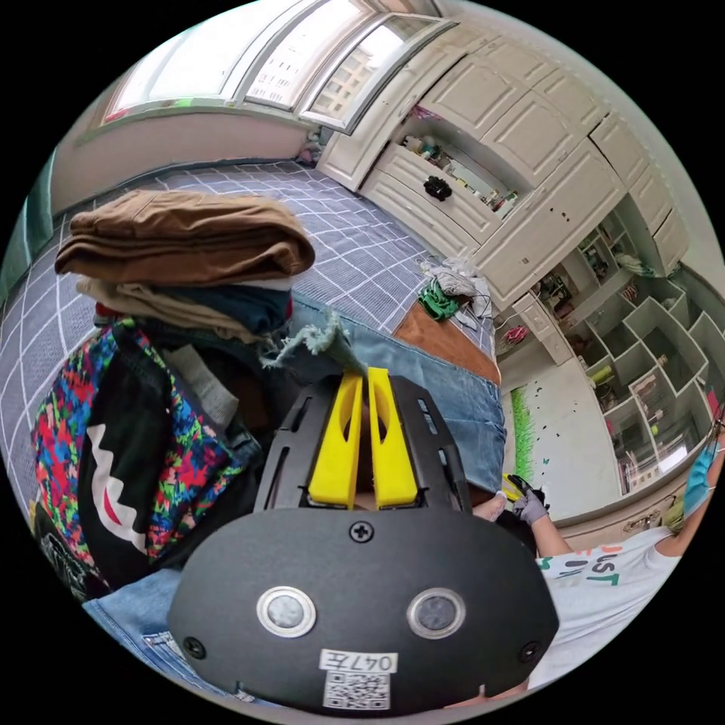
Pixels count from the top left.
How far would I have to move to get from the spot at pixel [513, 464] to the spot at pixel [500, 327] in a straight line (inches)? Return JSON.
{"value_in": 65.1}

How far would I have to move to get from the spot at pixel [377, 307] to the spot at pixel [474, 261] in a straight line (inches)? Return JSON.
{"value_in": 64.3}

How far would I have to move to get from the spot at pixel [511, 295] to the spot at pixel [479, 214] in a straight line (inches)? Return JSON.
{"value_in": 37.1}

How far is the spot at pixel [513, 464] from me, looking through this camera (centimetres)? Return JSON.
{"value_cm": 201.4}

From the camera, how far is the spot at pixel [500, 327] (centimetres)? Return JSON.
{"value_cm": 222.6}

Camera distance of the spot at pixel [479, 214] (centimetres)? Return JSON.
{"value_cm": 158.9}

